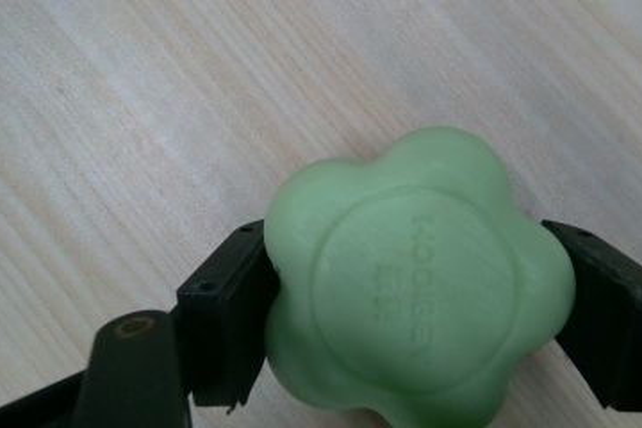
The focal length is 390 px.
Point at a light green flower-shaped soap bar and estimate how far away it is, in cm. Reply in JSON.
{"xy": [427, 291], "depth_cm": 6.6}
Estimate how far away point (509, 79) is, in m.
0.11
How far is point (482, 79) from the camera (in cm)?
10.7
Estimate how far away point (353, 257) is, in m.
0.07
